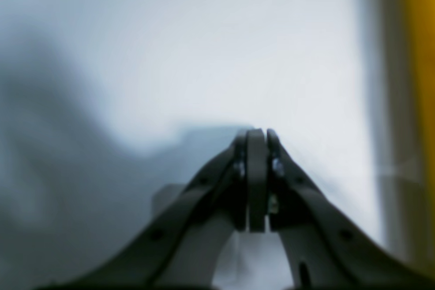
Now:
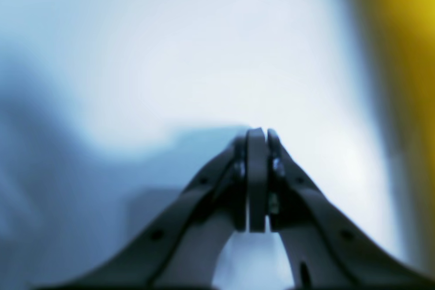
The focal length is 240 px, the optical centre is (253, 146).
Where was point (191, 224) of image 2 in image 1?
on the gripper
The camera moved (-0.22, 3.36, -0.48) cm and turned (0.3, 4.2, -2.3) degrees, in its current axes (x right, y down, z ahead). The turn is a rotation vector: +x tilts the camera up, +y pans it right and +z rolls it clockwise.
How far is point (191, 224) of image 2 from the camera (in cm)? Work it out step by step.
Same point in image 1: it moves with the camera, so can't triangulate
Depth: about 6.7 cm
